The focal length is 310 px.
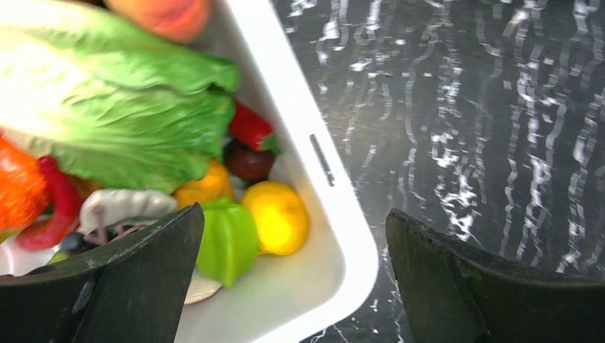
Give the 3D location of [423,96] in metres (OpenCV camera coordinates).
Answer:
(0.146, -0.090, 0.355)

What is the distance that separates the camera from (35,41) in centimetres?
17.3

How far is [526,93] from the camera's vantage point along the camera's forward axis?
1.209ft

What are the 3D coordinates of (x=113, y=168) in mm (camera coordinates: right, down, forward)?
(-132, -4, 220)

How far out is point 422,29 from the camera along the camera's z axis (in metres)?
0.34

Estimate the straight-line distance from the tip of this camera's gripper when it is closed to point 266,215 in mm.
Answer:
136

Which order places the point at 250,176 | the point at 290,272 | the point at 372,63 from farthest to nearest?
the point at 372,63
the point at 250,176
the point at 290,272

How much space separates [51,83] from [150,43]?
6.2 cm

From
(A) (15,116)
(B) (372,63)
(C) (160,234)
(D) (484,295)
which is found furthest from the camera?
(B) (372,63)

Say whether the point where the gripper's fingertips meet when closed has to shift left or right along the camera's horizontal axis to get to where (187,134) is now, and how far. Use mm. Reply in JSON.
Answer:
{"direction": "left", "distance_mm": 75}

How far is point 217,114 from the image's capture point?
0.23 metres

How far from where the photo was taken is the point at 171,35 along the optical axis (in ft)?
0.74

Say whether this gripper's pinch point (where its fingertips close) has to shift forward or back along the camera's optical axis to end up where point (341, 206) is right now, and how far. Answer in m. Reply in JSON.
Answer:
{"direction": "forward", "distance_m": 0.058}

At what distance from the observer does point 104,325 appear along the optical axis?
75mm

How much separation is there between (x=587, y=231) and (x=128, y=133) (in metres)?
0.54

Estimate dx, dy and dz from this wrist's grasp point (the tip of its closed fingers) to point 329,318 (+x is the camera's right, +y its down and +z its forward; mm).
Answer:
(25, 82, 66)

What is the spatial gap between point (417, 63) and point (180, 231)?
32.8cm

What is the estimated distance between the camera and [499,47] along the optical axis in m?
0.36

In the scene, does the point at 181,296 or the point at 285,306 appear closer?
the point at 181,296

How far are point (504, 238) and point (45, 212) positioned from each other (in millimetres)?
481

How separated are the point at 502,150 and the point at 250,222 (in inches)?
12.55

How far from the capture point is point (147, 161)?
0.22 meters

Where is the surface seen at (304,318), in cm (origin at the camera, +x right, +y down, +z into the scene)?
(0.5, 10.0, 21.3)

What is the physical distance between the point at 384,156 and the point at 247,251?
0.633 ft

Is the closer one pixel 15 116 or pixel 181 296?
pixel 181 296

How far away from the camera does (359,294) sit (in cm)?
21.6

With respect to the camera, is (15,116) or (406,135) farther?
(406,135)
